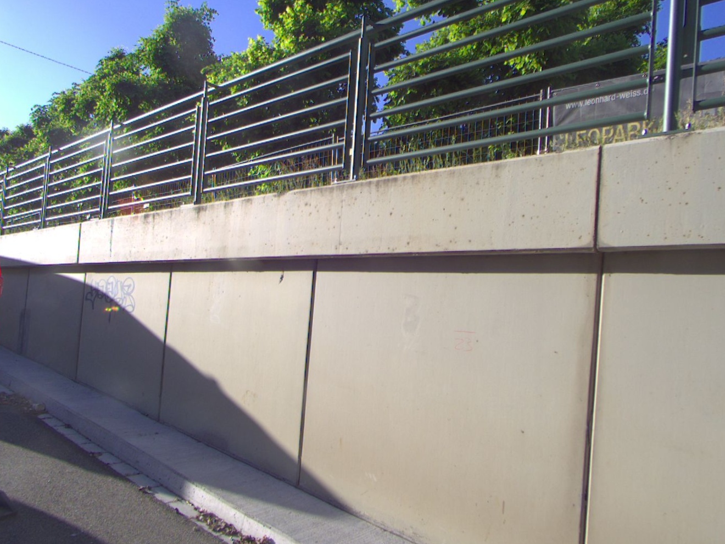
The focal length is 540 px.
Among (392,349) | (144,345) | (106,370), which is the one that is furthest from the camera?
(106,370)

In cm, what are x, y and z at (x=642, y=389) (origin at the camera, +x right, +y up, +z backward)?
(132, -53, -257)

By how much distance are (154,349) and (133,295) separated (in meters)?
0.76

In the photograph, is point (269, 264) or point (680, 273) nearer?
point (680, 273)

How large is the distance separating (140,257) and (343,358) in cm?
288

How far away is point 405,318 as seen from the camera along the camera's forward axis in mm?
3455

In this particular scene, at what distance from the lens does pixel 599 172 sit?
2.72 m

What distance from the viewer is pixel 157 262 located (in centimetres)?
529

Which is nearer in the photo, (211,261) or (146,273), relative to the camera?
(211,261)

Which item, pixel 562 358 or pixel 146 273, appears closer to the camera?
pixel 562 358

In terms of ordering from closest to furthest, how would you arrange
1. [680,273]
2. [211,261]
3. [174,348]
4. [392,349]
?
[680,273], [392,349], [211,261], [174,348]

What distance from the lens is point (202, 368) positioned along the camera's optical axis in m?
4.80

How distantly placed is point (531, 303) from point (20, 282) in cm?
793

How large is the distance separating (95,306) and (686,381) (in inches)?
236

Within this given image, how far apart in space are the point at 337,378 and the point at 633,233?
6.72 feet

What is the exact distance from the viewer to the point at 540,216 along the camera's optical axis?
2.88 m

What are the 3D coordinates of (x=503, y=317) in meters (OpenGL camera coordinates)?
(0.79, -0.25, -3.05)

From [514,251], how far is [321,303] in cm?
152

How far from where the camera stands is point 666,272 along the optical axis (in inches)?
102

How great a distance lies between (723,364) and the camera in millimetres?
2389

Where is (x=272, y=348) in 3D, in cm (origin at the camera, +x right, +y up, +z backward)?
(-71, -57, -421)

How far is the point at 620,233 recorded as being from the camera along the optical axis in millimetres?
2612

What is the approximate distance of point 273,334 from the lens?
166 inches
